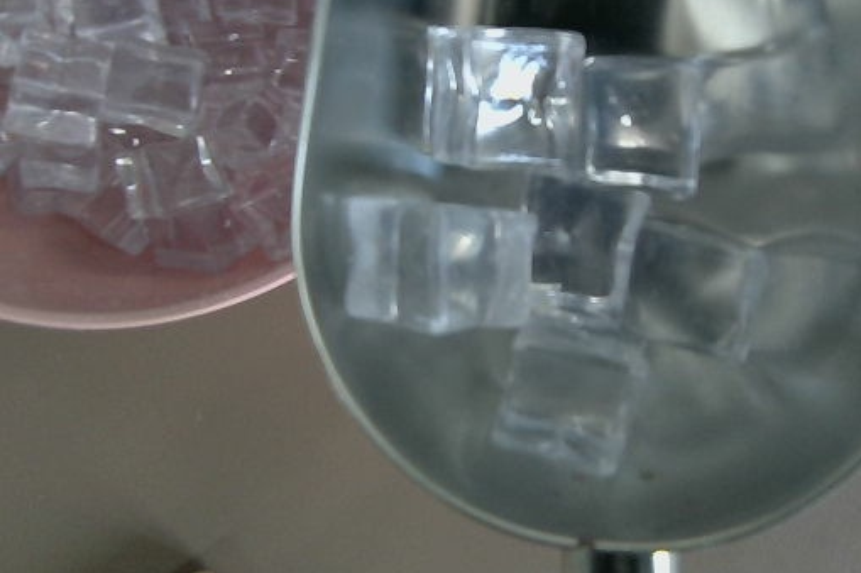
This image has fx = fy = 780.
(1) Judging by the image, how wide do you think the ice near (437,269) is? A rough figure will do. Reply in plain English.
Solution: The real-world width of the ice near (437,269) is close to 3 cm.
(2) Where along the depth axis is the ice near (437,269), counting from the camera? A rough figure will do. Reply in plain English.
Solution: Measured from the camera, the ice near (437,269) is 13 cm away.
